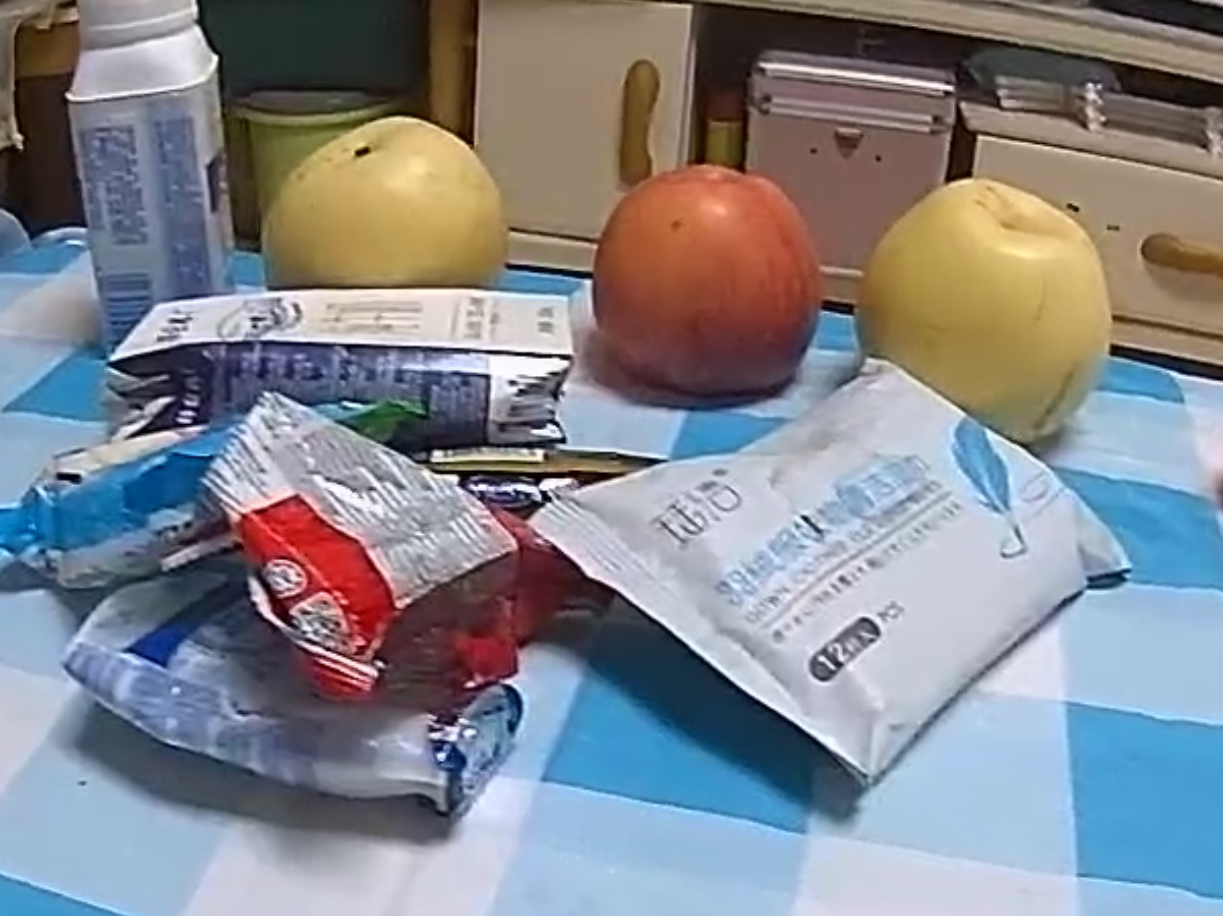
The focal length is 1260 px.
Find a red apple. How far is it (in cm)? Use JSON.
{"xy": [709, 279], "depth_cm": 36.0}
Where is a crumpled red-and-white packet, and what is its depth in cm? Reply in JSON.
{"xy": [369, 550], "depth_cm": 23.0}
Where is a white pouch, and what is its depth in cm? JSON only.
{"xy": [857, 560], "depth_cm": 27.3}
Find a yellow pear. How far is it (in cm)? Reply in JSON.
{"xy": [383, 204], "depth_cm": 36.6}
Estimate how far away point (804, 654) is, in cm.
25.9
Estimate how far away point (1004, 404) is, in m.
0.35
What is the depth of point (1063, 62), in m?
1.23
